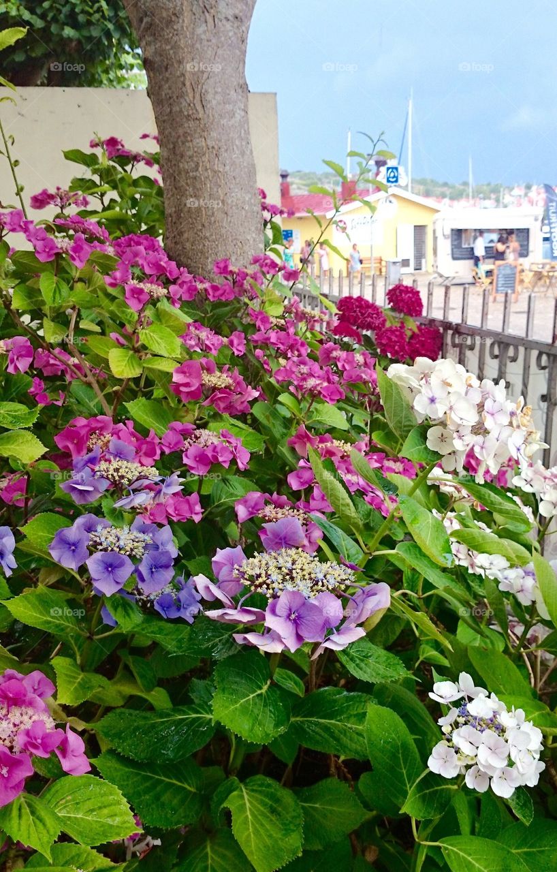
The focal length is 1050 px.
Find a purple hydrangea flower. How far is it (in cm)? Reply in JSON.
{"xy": [295, 619], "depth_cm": 90.0}
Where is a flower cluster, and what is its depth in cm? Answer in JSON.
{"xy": [291, 595], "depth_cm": 89.1}
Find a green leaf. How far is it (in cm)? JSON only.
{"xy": [158, 732], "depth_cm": 97.1}
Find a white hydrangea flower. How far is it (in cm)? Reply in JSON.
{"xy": [485, 740], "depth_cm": 92.0}
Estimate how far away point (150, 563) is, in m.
1.003
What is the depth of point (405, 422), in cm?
112.5
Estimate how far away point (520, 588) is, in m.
1.283
